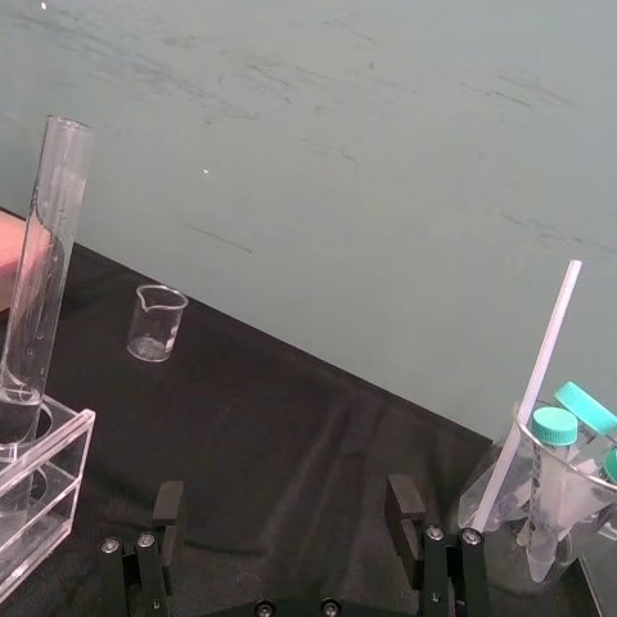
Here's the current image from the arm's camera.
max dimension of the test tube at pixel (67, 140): 13.2 centimetres
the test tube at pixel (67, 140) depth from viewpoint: 18.7 centimetres
